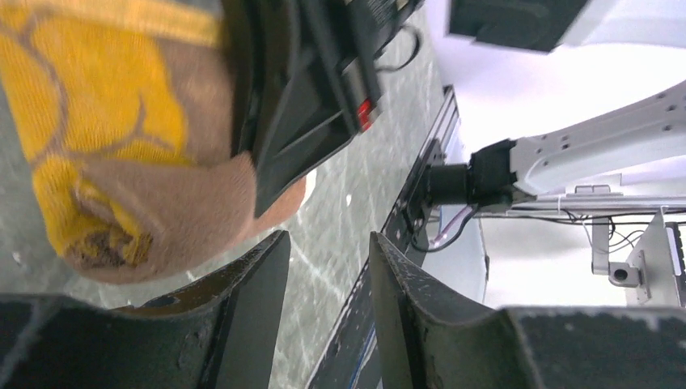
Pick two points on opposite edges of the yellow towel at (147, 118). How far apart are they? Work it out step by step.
True span ≈ 9.8 cm
Edges: (25, 156), (232, 92)
Apparent span = √((232 − 25)² + (156 − 92)²) = 217 px
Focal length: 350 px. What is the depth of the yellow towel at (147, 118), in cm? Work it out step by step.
Depth = focal length × true span / apparent span = 350 × 9.8 / 217 = 15.8 cm
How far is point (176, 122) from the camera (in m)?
0.169
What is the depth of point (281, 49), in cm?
16.1
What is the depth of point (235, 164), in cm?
18.0
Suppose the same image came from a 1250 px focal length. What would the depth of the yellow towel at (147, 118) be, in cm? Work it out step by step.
Depth = focal length × true span / apparent span = 1250 × 9.8 / 217 = 56.5 cm
